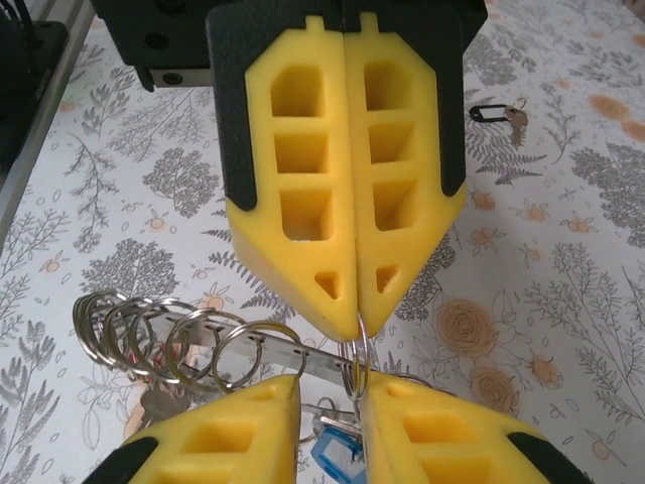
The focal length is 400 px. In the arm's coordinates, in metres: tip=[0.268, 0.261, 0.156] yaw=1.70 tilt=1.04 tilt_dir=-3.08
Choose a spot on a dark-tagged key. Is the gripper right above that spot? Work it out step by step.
Dark-tagged key: at (497, 113)
Where the gripper would land: (301, 458)
Offset right in the picture ≈ 0.191 m
Offset up in the picture ≈ 0.303 m
Picture right, in the arm's axes = (cos(yaw), sin(yaw)) = (cos(1.70), sin(1.70)) = (-0.129, 0.992)
Picture up, in the arm's axes = (-sin(yaw), cos(yaw)) = (-0.992, -0.129)
Move = offset right × picture right + offset up × picture up = 0.191 × (-0.129, 0.992) + 0.303 × (-0.992, -0.129) = (-0.325, 0.150) m
New position = tip + move = (0.268, 0.261) + (-0.325, 0.150) = (-0.057, 0.411) m
Length of the move = √((-0.325)² + 0.150²) = 0.358 m
Lined up (within 0.02 m)? 0.358 ≥ 0.02, so no
